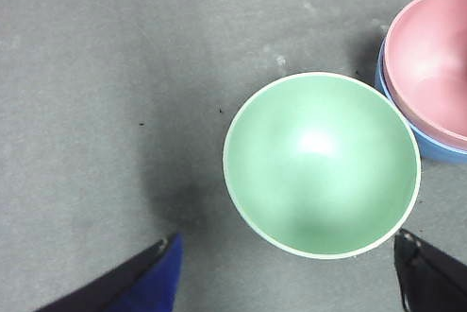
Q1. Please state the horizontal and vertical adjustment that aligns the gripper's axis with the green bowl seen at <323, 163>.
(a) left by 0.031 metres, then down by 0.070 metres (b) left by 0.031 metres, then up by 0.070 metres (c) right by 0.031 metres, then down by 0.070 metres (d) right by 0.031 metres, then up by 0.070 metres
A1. c

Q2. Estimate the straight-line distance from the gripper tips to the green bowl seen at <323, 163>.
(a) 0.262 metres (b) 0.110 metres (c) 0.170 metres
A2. a

